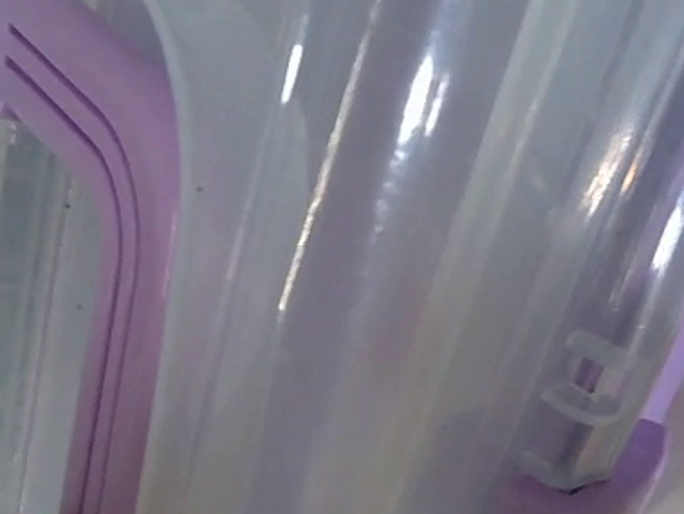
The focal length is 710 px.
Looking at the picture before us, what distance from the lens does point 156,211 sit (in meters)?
0.082

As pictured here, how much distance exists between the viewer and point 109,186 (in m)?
0.086

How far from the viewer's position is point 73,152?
90 millimetres

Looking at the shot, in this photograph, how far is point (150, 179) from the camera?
8.3 cm

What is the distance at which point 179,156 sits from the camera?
0.267ft

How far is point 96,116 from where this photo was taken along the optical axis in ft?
0.284

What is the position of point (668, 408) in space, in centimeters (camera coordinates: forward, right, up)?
(15.8, 7.5, -3.5)

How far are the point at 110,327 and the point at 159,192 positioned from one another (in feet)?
0.061

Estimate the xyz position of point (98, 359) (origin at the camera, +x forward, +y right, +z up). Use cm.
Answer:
(8.9, -3.0, -1.3)

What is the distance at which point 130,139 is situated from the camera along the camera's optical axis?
84 millimetres

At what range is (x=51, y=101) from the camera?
3.67 inches

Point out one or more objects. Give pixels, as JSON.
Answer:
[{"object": "lid", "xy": [394, 204]}]
